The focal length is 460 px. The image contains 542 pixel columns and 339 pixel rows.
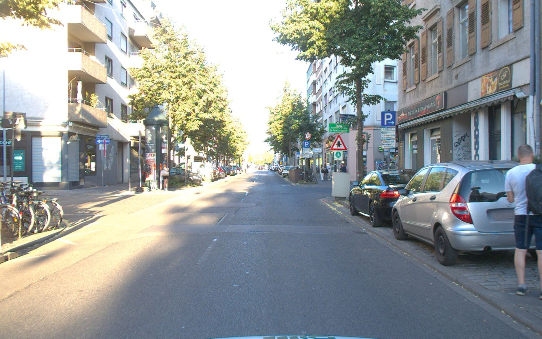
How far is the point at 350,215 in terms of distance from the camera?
14.7m

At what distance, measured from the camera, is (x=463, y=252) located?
23.3 ft

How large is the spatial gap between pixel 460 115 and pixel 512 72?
421 centimetres

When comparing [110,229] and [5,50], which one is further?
[110,229]

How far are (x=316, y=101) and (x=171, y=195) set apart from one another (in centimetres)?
4110

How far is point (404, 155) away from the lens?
76.5 feet

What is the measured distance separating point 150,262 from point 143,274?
34.0 inches

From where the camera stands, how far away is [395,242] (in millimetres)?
9603

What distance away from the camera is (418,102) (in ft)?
68.2

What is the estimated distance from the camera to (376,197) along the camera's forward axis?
36.8 ft

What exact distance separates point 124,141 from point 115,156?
117 inches

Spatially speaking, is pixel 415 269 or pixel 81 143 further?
pixel 81 143

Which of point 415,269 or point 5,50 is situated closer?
point 415,269

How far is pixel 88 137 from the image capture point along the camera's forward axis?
31092 millimetres

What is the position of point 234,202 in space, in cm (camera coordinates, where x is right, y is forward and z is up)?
(-178, 1984, -149)

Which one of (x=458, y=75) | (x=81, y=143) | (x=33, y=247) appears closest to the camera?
(x=33, y=247)

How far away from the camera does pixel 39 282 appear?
6343 millimetres

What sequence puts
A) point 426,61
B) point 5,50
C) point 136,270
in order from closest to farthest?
1. point 136,270
2. point 5,50
3. point 426,61

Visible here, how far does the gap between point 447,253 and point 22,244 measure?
26.9 feet

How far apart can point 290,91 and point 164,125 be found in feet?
129

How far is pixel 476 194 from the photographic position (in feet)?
22.5

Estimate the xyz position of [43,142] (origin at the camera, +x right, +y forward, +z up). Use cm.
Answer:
(-1393, 2734, 140)

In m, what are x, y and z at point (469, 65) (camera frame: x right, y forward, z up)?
(6.90, 16.20, 3.43)
